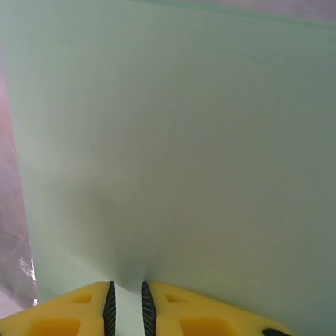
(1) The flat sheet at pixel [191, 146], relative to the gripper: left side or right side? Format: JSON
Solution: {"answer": "right"}
